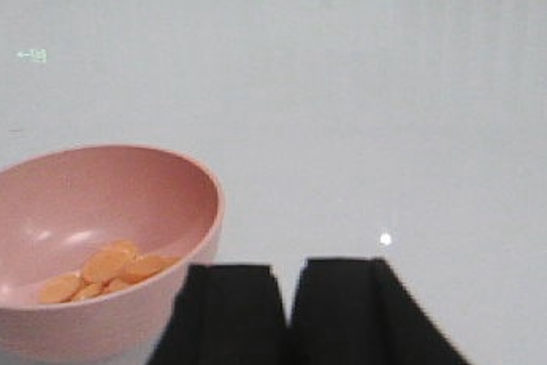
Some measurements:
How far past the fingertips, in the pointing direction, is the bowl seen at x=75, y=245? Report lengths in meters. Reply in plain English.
The along-axis distance from the fingertips to the bowl seen at x=75, y=245 works out to 0.266 m.
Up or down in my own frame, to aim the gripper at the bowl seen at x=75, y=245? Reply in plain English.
In the gripper's own frame, pointing straight at the bowl seen at x=75, y=245 requires the gripper to move down.
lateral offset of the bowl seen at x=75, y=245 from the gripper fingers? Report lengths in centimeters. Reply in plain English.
The arm's lateral step to align the jaws with the bowl seen at x=75, y=245 is 10.9 cm left.
